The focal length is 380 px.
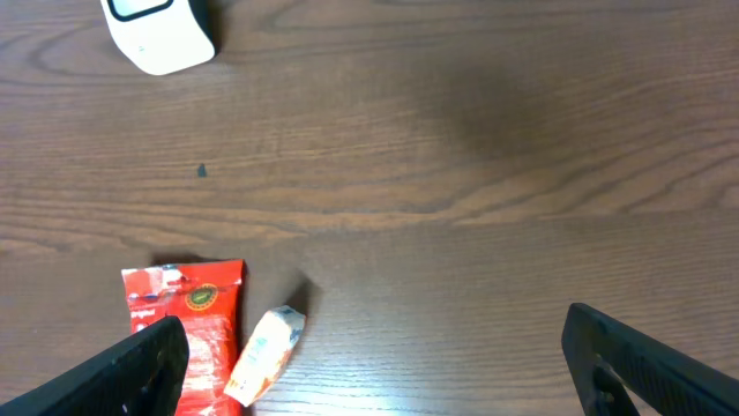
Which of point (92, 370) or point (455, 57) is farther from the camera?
point (455, 57)

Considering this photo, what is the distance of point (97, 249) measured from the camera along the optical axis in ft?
1.315

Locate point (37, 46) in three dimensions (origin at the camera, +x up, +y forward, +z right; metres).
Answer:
(0.202, 0.470, -0.416)

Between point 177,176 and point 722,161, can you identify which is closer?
point 722,161

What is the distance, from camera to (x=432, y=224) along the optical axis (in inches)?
13.84

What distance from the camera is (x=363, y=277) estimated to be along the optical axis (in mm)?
352

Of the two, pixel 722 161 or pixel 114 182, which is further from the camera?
pixel 114 182

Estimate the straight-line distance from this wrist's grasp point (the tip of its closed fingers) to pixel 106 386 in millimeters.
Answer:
54

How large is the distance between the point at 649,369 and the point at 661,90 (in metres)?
0.380

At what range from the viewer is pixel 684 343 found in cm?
30.2

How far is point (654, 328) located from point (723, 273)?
0.073 m

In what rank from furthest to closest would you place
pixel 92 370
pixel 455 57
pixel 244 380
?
pixel 455 57 → pixel 244 380 → pixel 92 370

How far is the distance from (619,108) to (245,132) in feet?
1.214

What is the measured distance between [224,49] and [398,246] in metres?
0.299

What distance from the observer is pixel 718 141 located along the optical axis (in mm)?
328

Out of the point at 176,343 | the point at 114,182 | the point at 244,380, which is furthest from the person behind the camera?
the point at 114,182

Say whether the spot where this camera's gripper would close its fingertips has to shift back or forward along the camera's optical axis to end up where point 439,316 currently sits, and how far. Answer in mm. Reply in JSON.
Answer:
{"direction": "forward", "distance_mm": 240}

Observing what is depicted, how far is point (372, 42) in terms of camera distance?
39.8 cm

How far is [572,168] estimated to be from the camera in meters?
0.342

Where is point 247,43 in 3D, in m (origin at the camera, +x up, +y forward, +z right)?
(0.185, 0.422, -0.134)

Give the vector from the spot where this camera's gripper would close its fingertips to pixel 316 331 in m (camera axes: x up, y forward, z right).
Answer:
(-0.081, 0.254, -0.046)

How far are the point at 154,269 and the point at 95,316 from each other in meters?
0.100

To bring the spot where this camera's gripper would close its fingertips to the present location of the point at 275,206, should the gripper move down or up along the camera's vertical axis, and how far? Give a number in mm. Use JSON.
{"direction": "up", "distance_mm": 35}

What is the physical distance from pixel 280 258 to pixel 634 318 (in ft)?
1.041

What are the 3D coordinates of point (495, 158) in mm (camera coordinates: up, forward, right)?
(45, 355, 123)

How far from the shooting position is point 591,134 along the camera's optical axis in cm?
34.5

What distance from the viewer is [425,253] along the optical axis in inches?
13.67
